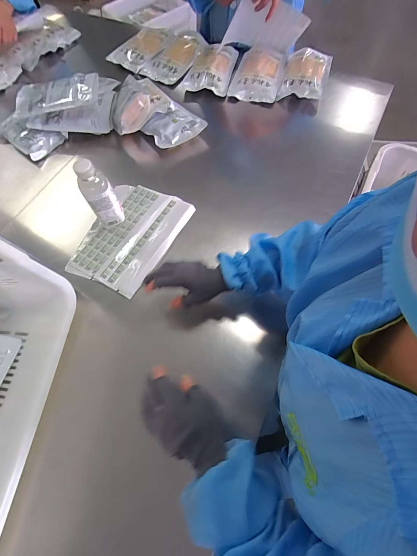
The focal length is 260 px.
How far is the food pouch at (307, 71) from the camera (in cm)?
89.5
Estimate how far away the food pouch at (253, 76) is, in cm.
90.9
